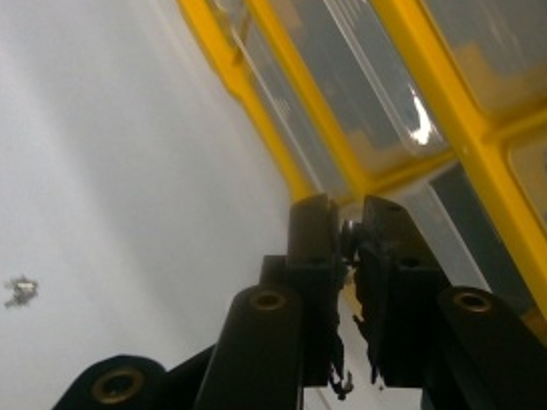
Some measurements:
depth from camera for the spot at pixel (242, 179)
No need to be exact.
It's roughly 34 cm from the lens.
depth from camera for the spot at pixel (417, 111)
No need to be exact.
It's roughly 15 cm from the lens.
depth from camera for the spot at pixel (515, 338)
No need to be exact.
It's roughly 6 cm from the lens.
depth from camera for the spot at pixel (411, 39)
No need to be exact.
It's roughly 13 cm from the lens.
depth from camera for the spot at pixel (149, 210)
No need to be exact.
It's roughly 32 cm from the lens.
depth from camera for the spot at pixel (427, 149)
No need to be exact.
It's roughly 15 cm from the lens.
